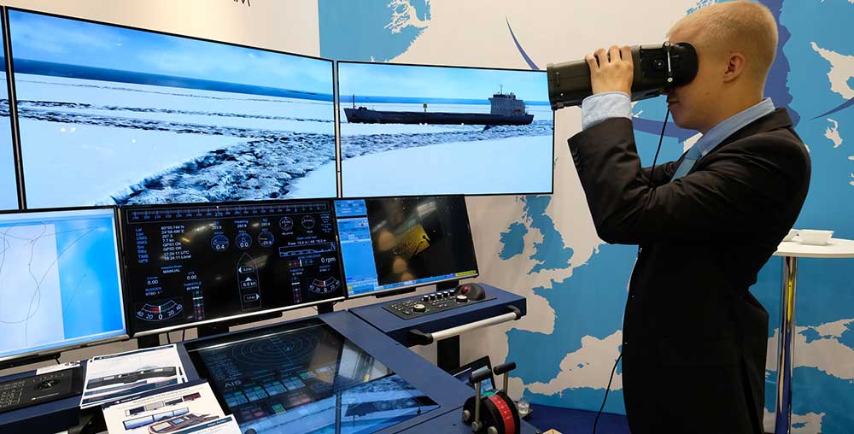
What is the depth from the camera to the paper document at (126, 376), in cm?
113.6
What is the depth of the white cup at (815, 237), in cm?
185.9
